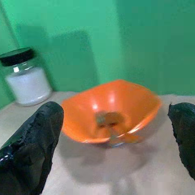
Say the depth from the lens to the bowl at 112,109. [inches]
Approx. 14.3 inches.

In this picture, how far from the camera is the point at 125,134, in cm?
Approx. 23.9 centimeters.

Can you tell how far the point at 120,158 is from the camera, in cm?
Approx. 26.4 centimeters.

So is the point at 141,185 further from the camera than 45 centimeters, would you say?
No.

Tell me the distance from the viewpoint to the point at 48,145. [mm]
Approx. 78 millimeters.

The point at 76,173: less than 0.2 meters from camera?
No.

